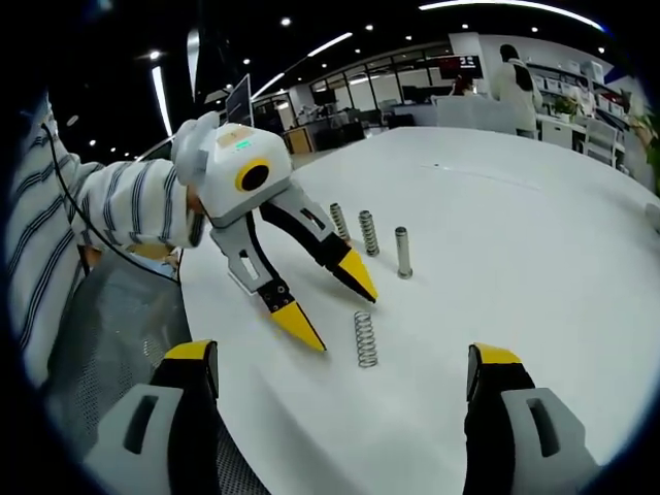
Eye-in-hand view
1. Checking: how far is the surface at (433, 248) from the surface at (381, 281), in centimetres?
approx. 8.1 cm
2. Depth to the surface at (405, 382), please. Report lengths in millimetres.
approx. 144 mm
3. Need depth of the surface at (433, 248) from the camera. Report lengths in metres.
approx. 0.253 m
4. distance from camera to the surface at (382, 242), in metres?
approx. 0.289 m
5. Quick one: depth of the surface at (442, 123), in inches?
approx. 38.0 in
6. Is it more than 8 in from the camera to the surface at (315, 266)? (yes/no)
yes
